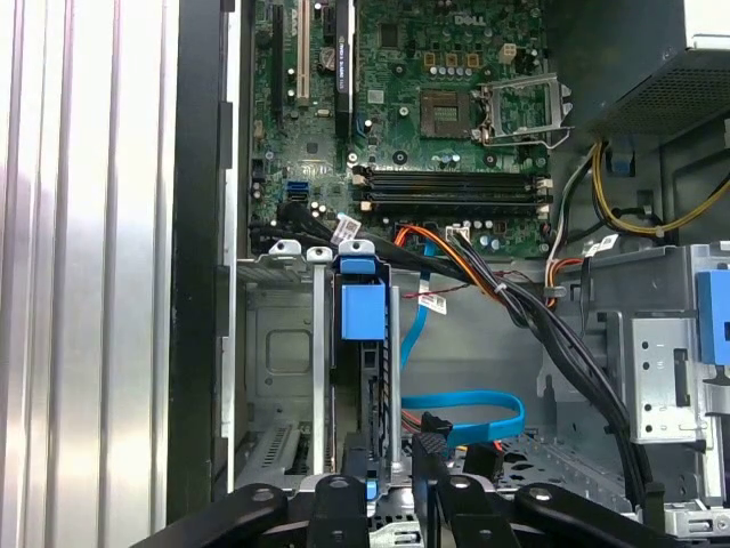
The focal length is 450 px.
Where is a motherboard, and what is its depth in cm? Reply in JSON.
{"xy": [399, 109], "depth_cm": 37.0}
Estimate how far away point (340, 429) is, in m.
0.22
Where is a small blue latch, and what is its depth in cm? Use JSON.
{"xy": [713, 282], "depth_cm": 21.6}
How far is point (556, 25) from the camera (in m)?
0.38
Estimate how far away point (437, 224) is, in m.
0.34
